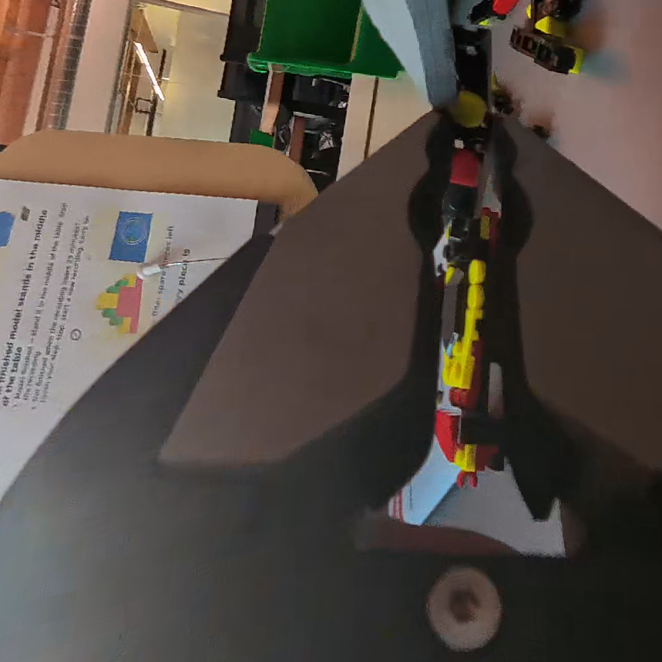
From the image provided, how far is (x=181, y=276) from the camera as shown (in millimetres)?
418

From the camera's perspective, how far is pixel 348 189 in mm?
104

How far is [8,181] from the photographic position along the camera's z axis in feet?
1.506

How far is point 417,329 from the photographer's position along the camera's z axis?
81 millimetres

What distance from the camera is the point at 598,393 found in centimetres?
7.0

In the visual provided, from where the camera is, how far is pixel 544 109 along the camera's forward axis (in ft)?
0.638
